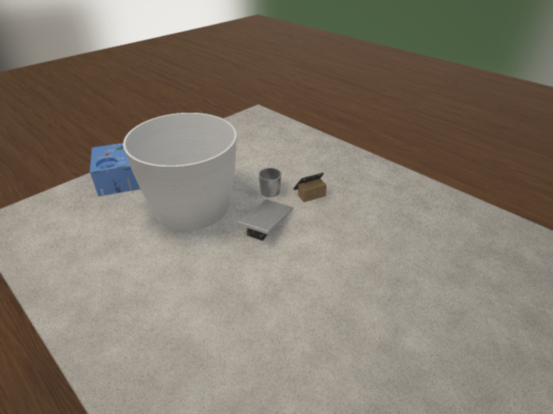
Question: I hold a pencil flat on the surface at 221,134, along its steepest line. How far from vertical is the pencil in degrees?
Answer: 6°

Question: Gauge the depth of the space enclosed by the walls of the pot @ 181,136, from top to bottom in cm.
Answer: 20.1 cm

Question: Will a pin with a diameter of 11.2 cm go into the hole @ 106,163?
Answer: no

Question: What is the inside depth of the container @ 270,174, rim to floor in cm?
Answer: 5.1 cm

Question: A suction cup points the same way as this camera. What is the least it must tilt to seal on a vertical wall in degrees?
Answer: 39°

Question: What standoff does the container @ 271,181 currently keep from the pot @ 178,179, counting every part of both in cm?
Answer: 7.4 cm

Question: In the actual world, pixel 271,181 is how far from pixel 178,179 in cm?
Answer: 27.7 cm

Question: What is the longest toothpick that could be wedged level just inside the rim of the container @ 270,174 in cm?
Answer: 5.7 cm

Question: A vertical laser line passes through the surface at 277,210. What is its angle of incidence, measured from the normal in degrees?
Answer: 14°

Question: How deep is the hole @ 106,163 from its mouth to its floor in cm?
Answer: 1.1 cm

